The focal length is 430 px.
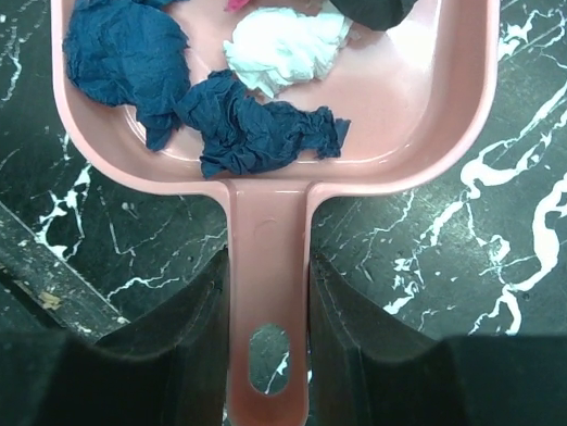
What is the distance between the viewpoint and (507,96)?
21.1 centimetres

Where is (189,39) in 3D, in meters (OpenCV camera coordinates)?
(-0.035, -0.064, 0.155)

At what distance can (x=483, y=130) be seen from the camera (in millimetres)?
212

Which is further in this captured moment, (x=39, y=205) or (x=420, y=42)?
(x=39, y=205)

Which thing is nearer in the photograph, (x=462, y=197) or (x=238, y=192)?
(x=238, y=192)

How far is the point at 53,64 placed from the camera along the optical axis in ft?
0.43

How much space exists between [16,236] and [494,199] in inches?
10.27

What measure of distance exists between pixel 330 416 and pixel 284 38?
0.365 ft

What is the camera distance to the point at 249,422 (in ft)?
0.43

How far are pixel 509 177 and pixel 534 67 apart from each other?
0.06 m

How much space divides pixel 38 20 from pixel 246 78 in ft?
0.54

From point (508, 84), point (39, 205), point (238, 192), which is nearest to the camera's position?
point (238, 192)

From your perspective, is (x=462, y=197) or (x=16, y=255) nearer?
(x=462, y=197)

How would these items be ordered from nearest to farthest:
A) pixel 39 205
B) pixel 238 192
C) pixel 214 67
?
pixel 238 192
pixel 214 67
pixel 39 205

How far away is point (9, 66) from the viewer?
0.23 meters

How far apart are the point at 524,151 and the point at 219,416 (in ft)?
0.63

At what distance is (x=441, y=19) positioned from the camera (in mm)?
160

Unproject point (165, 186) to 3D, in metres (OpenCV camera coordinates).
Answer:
(-0.037, -0.008, 0.132)

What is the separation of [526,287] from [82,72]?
217 mm

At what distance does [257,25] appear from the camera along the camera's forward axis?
0.14 m

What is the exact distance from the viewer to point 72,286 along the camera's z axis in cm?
23.8

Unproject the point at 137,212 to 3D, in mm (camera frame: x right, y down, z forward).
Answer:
(-79, 0, 230)

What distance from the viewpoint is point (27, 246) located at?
0.24 m
